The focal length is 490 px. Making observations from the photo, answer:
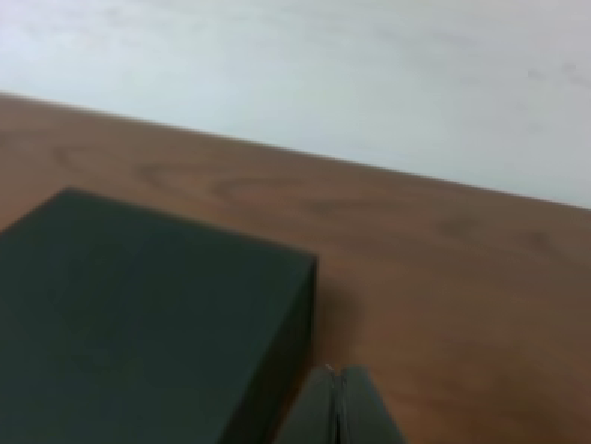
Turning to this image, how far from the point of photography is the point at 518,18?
0.473 meters

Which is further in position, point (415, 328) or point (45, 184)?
point (45, 184)

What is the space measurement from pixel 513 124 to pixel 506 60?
0.070 meters

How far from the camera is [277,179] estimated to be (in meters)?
0.558

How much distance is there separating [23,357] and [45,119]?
0.485m

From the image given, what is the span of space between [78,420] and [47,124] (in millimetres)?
520

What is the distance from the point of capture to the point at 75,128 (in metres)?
0.642

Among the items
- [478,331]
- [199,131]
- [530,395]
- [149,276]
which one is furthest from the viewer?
[199,131]

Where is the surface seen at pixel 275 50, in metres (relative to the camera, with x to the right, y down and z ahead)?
(-0.021, -0.199, 0.569)

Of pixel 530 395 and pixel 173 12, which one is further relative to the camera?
pixel 173 12

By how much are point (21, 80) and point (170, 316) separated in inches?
23.26

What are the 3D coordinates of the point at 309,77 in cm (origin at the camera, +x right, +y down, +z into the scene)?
(1.7, -16.9, 57.2)

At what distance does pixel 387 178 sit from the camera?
57.0 centimetres

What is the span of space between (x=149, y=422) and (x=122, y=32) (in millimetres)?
530

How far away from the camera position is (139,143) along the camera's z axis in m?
0.615

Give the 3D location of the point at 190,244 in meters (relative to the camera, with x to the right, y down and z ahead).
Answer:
(-0.068, 0.015, 0.328)

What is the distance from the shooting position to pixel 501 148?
541 millimetres

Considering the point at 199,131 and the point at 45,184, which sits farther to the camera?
the point at 199,131

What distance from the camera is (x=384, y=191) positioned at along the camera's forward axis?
1.797 feet

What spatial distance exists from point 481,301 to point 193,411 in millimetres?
276

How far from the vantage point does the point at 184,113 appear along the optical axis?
65.3cm

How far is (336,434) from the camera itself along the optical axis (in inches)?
2.72

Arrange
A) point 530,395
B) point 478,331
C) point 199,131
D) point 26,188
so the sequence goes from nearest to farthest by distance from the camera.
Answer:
point 530,395
point 478,331
point 26,188
point 199,131
